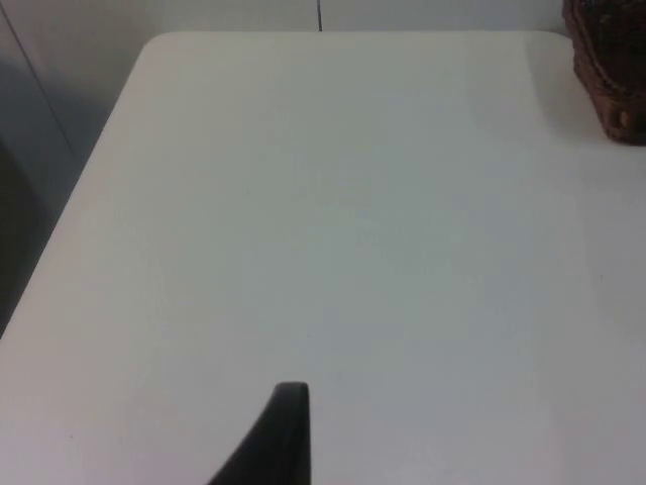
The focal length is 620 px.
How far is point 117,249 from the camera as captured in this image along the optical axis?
1.778 ft

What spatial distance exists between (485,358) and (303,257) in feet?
0.558

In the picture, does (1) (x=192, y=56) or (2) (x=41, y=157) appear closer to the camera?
(1) (x=192, y=56)

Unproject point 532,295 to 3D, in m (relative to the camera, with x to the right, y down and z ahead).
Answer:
(0.162, 0.033, 0.490)

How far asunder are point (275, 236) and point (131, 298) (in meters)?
0.130

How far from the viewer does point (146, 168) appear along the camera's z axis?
0.609m

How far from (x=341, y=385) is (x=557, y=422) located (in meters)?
0.149

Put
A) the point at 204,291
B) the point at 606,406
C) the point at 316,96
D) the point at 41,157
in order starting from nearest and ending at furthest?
the point at 606,406
the point at 204,291
the point at 316,96
the point at 41,157

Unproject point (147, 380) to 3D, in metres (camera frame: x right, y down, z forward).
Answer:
(-0.132, 0.093, 0.457)

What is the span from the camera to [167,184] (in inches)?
23.32

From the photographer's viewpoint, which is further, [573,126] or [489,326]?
[573,126]

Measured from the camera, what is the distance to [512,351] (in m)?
0.459

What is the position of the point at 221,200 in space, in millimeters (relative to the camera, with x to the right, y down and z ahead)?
(-98, -49, 575)

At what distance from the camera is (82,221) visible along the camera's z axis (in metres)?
0.566

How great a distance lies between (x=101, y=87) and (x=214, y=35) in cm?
19.4

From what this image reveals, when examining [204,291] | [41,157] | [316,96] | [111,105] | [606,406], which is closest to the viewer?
[606,406]

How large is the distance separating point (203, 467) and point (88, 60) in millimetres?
604

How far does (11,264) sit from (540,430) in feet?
3.033

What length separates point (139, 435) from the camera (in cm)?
43.0

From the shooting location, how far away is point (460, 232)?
536 mm

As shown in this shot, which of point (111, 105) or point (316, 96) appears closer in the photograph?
point (316, 96)

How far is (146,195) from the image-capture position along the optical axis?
0.584m

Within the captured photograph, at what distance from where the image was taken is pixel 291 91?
2.227 ft
